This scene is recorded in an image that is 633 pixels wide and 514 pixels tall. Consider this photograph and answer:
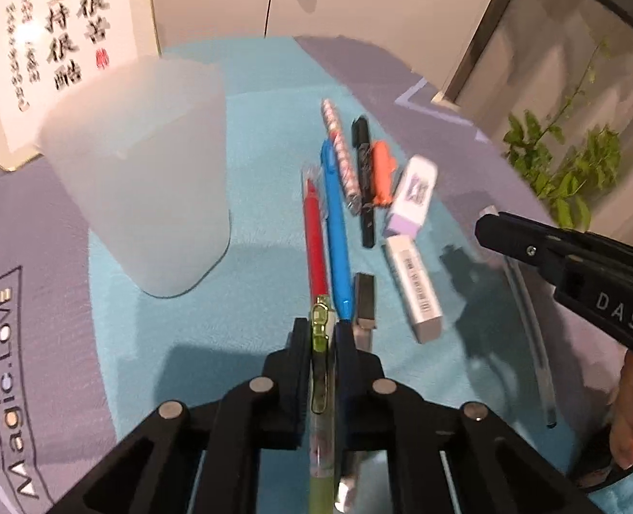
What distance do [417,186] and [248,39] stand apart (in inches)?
13.13

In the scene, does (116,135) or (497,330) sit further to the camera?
(497,330)

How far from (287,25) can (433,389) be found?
63.5 centimetres

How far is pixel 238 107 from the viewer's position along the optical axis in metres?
0.230

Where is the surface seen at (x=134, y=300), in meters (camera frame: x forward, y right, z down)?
(0.135, -0.097, 0.023)

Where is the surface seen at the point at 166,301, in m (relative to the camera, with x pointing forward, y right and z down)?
(0.139, -0.078, 0.023)

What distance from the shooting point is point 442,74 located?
65.7 cm

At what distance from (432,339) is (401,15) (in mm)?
681

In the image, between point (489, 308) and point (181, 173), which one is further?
point (489, 308)

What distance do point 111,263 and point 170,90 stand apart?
10.3 cm

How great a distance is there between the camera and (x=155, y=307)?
5.35 inches

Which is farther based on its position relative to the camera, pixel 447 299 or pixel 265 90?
pixel 265 90

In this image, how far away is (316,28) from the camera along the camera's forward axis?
47.8 centimetres

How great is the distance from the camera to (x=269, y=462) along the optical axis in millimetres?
109

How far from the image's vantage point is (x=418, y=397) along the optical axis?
0.071m

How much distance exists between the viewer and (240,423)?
2.43 inches

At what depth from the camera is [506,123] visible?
0.636 meters

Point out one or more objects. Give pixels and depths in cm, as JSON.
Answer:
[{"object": "long blue pen", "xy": [335, 224], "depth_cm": 17.3}, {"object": "yellow-green pen", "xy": [319, 421], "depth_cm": 10.0}, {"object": "big cloudy plastic cup", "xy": [143, 171], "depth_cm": 7.3}, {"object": "long white block eraser", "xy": [415, 287], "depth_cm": 15.7}, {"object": "short orange marker", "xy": [382, 173], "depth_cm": 20.2}, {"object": "soft mat", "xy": [85, 315], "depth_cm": 12.3}]
